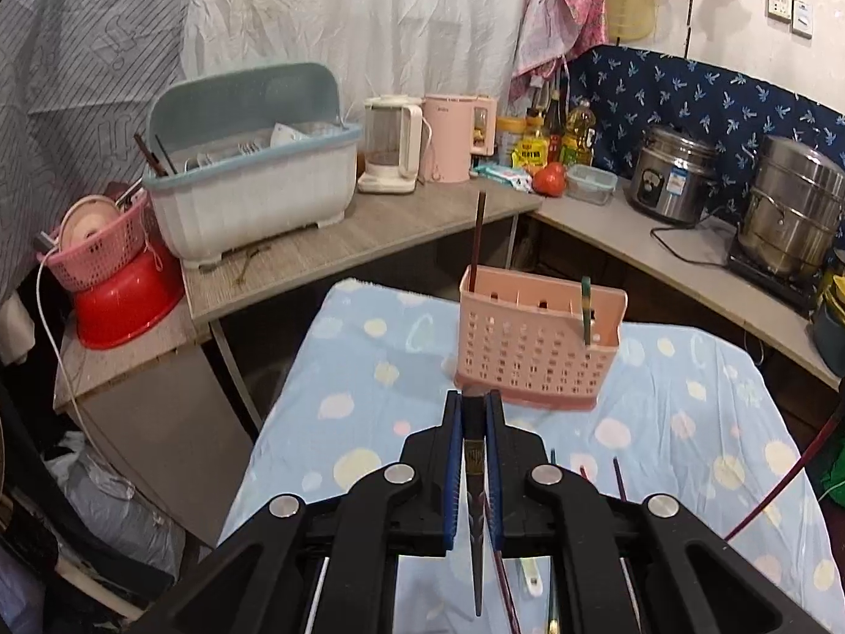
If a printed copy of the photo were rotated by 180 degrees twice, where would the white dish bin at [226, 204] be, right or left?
Left.

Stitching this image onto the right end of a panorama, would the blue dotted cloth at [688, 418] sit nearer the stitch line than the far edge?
No.

